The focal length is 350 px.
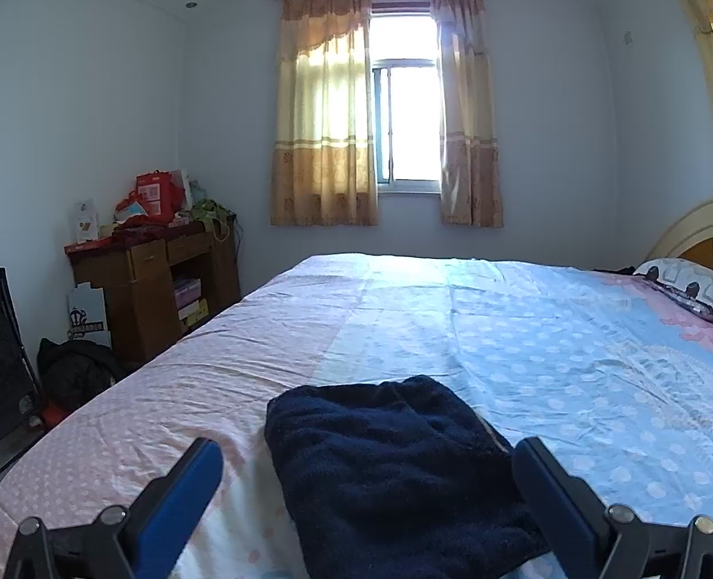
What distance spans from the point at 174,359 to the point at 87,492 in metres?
0.367

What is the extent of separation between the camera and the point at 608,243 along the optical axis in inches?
79.86

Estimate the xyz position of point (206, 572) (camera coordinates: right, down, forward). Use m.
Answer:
(-0.128, 0.226, 0.198)

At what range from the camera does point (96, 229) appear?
1.604 meters

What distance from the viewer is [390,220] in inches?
92.31

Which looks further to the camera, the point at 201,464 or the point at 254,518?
the point at 254,518

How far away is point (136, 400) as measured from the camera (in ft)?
1.548

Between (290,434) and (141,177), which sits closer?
(290,434)

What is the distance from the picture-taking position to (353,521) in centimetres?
21.2

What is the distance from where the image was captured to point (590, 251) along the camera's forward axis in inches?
81.59

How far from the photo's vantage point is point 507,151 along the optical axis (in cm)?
207.0

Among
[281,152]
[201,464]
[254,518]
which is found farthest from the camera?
[281,152]

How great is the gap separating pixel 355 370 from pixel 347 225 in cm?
193.0

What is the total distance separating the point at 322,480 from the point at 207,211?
2418 millimetres

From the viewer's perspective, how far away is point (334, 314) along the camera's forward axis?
82.8 cm

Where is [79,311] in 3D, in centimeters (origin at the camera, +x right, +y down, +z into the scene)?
(-162.7, 5.8, 158.1)

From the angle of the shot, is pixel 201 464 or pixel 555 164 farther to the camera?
pixel 555 164

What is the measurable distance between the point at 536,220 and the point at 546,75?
1.108 m

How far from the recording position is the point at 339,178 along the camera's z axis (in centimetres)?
231.1

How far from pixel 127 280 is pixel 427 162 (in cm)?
199.0

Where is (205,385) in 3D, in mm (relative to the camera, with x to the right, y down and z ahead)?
(-252, 152, 525)

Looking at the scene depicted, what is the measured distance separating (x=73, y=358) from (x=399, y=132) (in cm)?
244.2

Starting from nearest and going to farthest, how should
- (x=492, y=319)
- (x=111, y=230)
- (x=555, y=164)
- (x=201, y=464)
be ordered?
(x=201, y=464) < (x=492, y=319) < (x=111, y=230) < (x=555, y=164)
